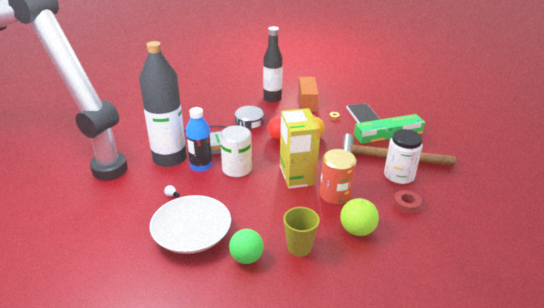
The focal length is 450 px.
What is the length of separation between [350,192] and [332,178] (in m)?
0.07

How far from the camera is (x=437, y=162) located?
3.825ft

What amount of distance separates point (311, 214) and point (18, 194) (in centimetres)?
69.1

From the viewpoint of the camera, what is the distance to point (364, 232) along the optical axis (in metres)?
0.93

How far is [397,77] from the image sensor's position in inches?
63.23

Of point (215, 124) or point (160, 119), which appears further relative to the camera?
point (215, 124)

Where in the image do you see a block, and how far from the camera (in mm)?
(308, 93), 1374 mm

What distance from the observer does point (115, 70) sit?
1631 millimetres

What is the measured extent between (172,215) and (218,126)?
40.0 centimetres

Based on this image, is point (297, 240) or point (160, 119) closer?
point (297, 240)

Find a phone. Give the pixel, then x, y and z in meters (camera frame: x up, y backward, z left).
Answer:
[362,113], at (0.124, -1.378, -0.277)

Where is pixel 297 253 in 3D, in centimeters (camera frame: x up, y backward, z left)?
(-19.9, -90.5, -5.1)

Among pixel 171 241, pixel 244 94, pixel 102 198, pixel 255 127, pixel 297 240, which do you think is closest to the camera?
pixel 297 240

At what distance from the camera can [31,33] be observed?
1929 mm

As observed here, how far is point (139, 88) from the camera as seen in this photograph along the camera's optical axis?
4.974ft

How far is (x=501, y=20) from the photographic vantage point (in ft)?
7.01

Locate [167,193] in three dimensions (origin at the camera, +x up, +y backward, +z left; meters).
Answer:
(-0.091, -1.046, 0.243)

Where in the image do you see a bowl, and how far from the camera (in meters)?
(190,224), 0.979 meters

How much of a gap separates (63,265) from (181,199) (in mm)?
264

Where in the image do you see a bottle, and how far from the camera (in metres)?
[162, 108], 1.059 metres

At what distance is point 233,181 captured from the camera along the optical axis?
111.0 centimetres
